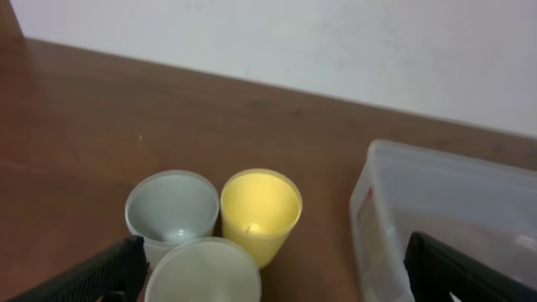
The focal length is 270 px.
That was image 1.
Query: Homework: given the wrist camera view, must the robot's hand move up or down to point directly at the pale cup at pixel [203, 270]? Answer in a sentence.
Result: The gripper, to aim squarely at the pale cup at pixel [203, 270], must move in the image down.
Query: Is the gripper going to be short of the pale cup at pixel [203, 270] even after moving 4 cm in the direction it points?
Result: yes
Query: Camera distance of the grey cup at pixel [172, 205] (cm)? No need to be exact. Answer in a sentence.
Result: The camera depth at the grey cup at pixel [172, 205] is 28 cm.
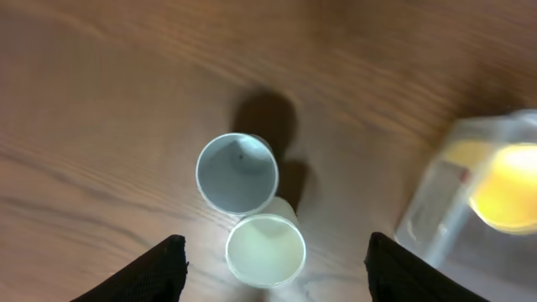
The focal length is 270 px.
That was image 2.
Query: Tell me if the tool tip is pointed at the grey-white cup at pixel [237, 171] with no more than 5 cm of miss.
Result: no
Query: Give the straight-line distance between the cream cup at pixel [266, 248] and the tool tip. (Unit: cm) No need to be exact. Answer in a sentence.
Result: The distance from the fingertips to the cream cup at pixel [266, 248] is 23 cm.
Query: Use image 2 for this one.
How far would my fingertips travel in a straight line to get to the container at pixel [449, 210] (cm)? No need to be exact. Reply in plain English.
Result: Distance from the fingertips to the container at pixel [449, 210]: 20 cm.
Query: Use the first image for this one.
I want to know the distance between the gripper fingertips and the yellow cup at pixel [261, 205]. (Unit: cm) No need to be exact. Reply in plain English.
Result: Straight-line range from the fingertips to the yellow cup at pixel [261, 205]: 21 cm.
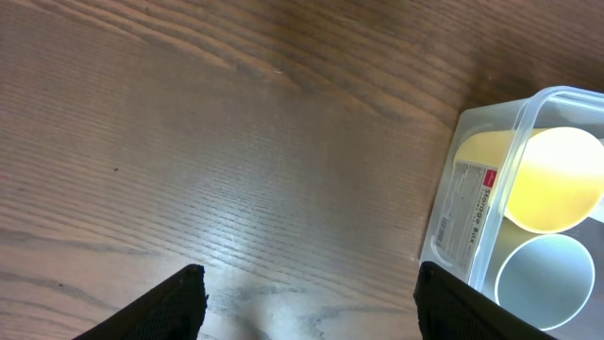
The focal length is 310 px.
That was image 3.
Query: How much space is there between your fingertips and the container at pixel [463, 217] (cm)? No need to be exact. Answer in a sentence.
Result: Measured from the fingertips, the container at pixel [463, 217] is 19 cm away.
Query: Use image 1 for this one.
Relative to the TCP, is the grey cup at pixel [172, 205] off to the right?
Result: no
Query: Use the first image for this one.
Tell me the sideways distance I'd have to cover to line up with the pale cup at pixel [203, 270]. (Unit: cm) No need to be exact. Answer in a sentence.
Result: Measured sideways from the fingers, the position of the pale cup at pixel [203, 270] is 6 cm left.
